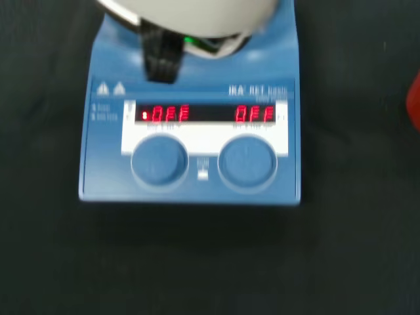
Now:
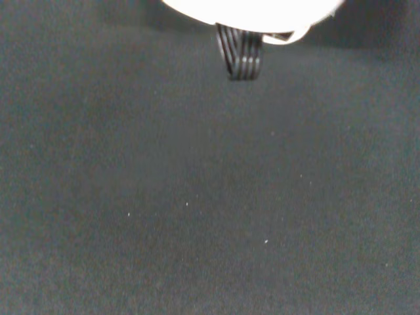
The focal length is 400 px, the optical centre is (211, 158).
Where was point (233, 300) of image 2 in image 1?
out of view
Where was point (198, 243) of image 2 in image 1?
out of view
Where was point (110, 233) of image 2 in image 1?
out of view
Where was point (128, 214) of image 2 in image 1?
out of view
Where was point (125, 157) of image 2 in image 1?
out of view
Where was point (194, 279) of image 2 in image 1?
out of view
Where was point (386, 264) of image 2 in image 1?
out of view
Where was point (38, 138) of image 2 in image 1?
out of view
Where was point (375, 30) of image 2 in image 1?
[261, 231]
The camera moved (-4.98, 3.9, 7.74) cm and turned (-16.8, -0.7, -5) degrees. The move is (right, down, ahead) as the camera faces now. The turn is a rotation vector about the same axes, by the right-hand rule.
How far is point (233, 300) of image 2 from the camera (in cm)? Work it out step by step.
Same point in image 1: out of view, so can't triangulate
Depth ≈ 19.1 cm
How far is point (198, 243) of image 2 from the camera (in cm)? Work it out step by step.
Same point in image 1: out of view, so can't triangulate
Depth ≈ 19.7 cm
